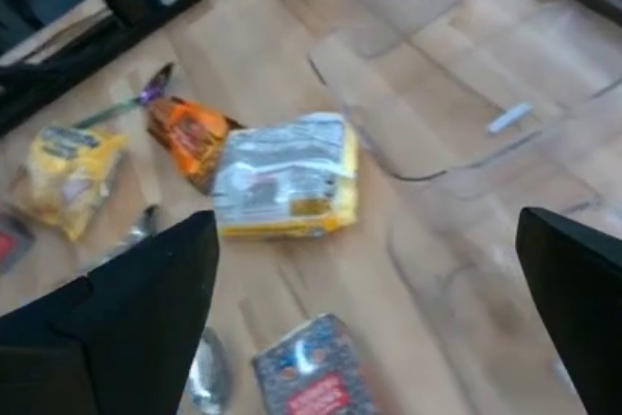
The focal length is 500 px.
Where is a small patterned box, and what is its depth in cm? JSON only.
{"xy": [310, 371], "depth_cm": 31.7}
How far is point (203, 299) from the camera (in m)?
0.096
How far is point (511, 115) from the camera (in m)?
0.416
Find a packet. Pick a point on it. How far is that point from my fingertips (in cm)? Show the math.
Where the fingertips would meet: pixel (381, 237), depth ~ 10.9 cm
Packet: pixel (58, 188), depth ~ 49.8 cm
Forward = object depth - fingertip depth = 49.8 - 10.9 = 38.9 cm
Right of the fingertips ~ -28.7 cm
Down from the fingertips ~ 1.8 cm
Straight-line distance = sqrt(forward**2 + right**2 + down**2) = sqrt(38.9**2 + (-28.7)**2 + 1.8**2) = 48.4 cm
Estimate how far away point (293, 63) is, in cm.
54.0
